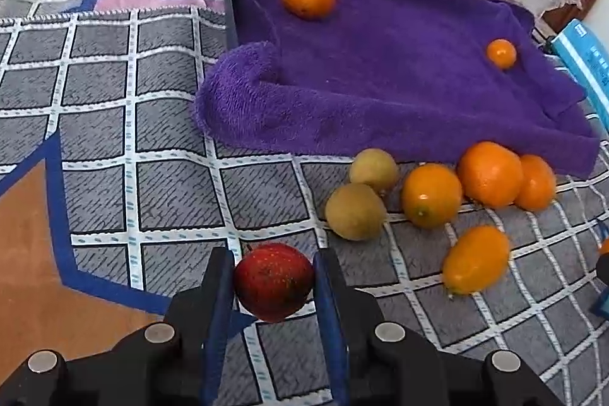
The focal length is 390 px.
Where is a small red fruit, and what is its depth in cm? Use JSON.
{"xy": [273, 281], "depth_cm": 10.5}
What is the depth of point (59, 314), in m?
0.12
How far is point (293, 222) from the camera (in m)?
0.18
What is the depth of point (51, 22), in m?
0.22
